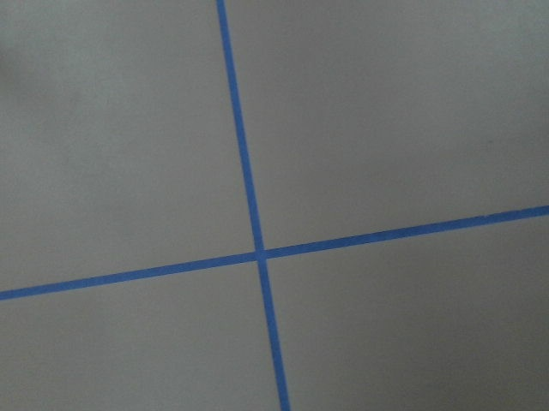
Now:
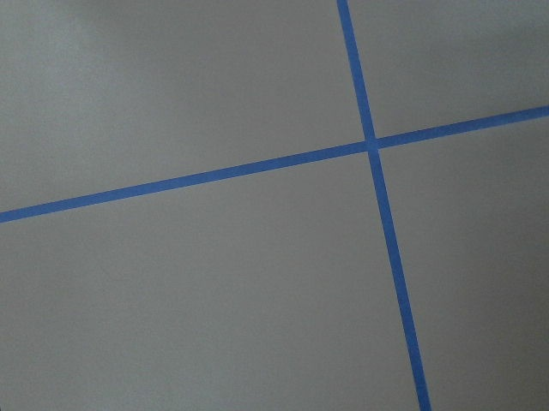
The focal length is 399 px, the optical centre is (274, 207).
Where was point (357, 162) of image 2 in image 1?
[249, 269]
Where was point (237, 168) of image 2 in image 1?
[148, 270]
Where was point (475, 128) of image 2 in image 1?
[352, 242]
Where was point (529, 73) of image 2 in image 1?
[402, 195]
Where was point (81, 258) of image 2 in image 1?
[15, 343]
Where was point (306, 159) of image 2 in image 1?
[206, 265]
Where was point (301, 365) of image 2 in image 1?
out of view
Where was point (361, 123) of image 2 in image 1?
[254, 235]
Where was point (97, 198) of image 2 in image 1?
[32, 291]
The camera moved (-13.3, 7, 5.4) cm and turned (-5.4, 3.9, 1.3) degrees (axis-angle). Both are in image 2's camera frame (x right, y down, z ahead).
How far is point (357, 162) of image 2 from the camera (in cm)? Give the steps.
In image 1: (249, 269)
Lens distortion: small
With the camera's turn undone = (249, 269) rotated by (5.4, -3.9, -1.3) degrees = (223, 232)
Shift in x = 223 - 357 = -134 px
Pixels from centre = 223 - 274 = -51 px
Depth = (focal length * move right - pixels from centre * move ahead) / shift = (399 * (-13.3) - (-51) * 5.4) / (-134) = (-5306.7 - (-275.4)) / (-134) = -5031.3 / (-134) = 37.5 cm
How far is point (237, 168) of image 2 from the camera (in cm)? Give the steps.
In image 1: (148, 270)
Lens distortion: small
With the camera's turn undone = (148, 270) rotated by (5.4, -3.9, -1.3) degrees = (120, 236)
Shift in x = 120 - 237 = -117 px
Pixels from centre = 120 - 274 = -154 px
Depth = (focal length * move right - pixels from centre * move ahead) / shift = (399 * (-13.3) - (-154) * 5.4) / (-117) = (-5306.7 - (-831.6)) / (-117) = -4475.1 / (-117) = 38.2 cm
